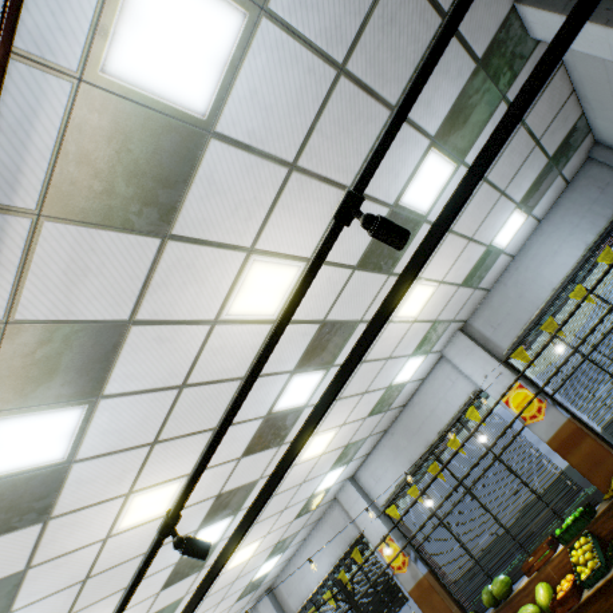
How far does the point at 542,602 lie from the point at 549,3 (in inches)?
346

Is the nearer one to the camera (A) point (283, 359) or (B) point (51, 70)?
(B) point (51, 70)

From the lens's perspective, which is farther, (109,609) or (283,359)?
(109,609)

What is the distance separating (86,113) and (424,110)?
3.28 meters

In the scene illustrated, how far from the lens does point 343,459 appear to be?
10.3 m

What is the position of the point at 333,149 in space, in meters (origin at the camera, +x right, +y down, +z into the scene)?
(0.27, -1.49, 3.98)

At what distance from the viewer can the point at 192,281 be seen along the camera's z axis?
3.95 meters

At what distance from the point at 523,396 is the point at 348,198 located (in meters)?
8.46

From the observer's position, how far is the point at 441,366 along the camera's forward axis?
10.2 meters

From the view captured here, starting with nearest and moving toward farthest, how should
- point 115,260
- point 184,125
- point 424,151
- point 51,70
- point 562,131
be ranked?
point 51,70, point 184,125, point 115,260, point 424,151, point 562,131

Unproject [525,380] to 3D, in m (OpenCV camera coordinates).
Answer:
(4.64, 1.56, 8.89)

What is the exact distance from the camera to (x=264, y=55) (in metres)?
3.01

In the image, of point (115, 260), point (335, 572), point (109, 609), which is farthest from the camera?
point (335, 572)

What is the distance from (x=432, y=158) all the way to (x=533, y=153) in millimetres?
2708

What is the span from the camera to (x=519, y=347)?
28.8 ft

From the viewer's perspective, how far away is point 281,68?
10.4 ft

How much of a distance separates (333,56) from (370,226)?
2.28m

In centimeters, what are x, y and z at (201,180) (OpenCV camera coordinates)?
(-81, -99, 335)

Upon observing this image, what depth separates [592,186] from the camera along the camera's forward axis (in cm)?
816

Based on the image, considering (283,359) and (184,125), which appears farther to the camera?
(283,359)

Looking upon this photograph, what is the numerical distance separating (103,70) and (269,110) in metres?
1.21

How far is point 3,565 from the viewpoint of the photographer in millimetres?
4871

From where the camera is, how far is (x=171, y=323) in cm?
412
